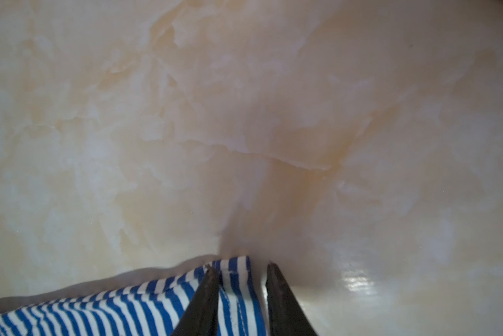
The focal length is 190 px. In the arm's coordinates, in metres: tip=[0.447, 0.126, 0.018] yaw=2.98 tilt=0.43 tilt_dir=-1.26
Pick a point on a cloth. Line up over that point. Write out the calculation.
Cloth: pixel (131, 315)
Going straight down, the gripper lands at: (240, 277)
Offset right in the picture ≈ -0.061 m
Offset up in the picture ≈ -0.028 m
Picture right, in the arm's axes = (cos(yaw), sin(yaw)) = (cos(2.98), sin(2.98)) = (-0.987, 0.161)
Picture up, in the arm's axes = (-sin(yaw), cos(yaw)) = (-0.161, -0.987)
Move = offset right × picture right + offset up × picture up = -0.061 × (-0.987, 0.161) + (-0.028) × (-0.161, -0.987) = (0.065, 0.018) m
Goal = tip + move = (0.447, 0.126) + (0.065, 0.018) = (0.512, 0.144) m
Length of the move = √(0.065² + 0.018²) = 0.067 m
Lined up before moving (within 0.02 m)? 0.067 ≥ 0.02, so no
